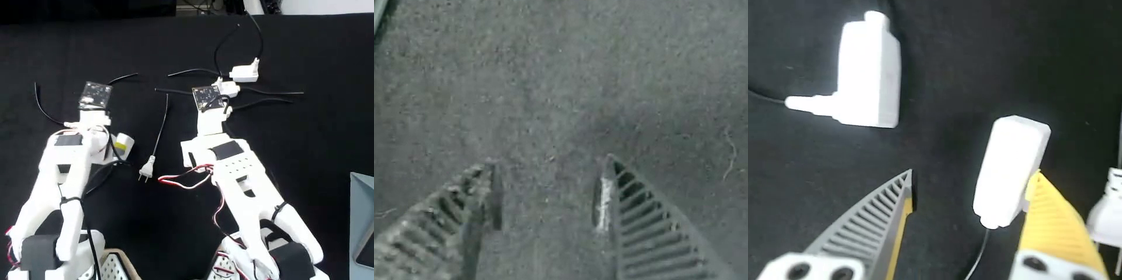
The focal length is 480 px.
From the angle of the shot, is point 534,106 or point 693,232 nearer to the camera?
point 693,232

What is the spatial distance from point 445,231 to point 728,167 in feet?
0.308

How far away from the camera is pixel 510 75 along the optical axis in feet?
0.513

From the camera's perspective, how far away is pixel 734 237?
15.7 centimetres

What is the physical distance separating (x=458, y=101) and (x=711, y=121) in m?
0.081

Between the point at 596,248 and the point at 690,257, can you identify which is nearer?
the point at 690,257

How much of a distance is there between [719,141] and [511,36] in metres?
0.074

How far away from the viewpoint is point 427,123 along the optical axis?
0.160 meters

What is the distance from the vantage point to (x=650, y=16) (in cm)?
15.1

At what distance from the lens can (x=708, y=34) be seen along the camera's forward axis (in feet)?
0.495

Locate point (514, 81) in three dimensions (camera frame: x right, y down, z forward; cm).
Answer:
(-1.5, -1.9, 15.7)

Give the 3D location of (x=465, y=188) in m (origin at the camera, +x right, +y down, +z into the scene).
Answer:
(-0.023, 0.012, 0.115)

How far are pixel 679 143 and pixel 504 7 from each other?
0.071 meters

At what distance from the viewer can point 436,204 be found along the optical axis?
0.108m

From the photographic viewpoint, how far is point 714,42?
15.1 cm

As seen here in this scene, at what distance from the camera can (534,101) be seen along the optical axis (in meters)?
0.157

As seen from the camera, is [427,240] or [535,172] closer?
[427,240]

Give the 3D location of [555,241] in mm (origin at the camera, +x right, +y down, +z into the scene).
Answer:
(-2, 33, 162)

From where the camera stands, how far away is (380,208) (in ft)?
0.540

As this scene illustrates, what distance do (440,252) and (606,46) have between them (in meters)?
0.087
